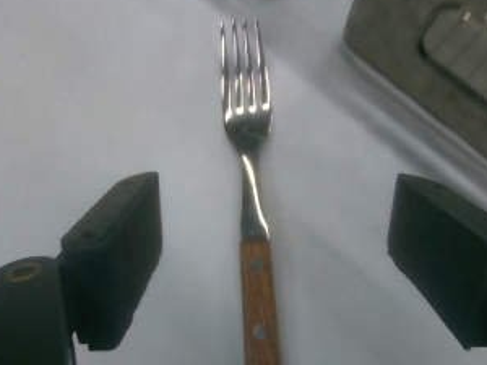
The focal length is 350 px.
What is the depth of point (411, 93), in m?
0.17
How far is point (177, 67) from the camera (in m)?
0.19
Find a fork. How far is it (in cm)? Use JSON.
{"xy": [247, 106], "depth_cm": 17.8}
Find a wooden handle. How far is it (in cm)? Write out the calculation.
Pixel: (262, 336)
Edges: (243, 303), (275, 301)
Apparent span = √((275 − 243)² + (303 − 301)²) = 32 px
True span ≈ 1.4 cm
Distance = focal length × true span / apparent span = 350 × 1.4 / 32 = 15.3 cm
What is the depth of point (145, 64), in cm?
18.9
